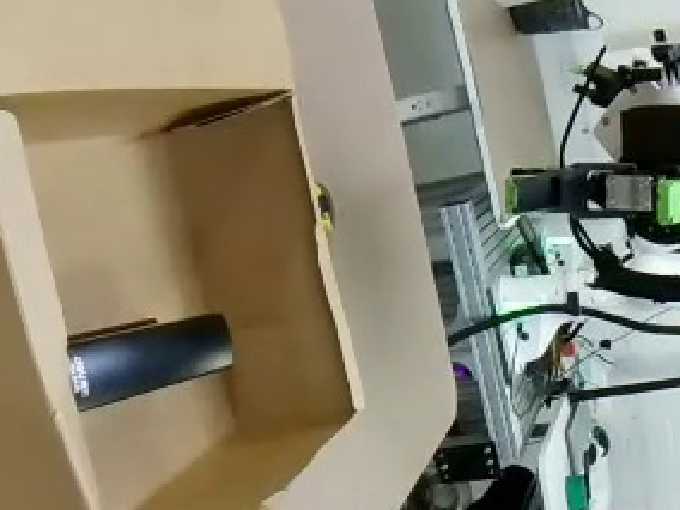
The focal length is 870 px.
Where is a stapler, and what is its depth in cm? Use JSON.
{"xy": [152, 360], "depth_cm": 36.7}
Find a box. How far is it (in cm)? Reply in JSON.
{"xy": [22, 460], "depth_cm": 26.3}
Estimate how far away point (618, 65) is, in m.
0.531
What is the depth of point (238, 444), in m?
0.483
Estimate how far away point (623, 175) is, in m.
0.488
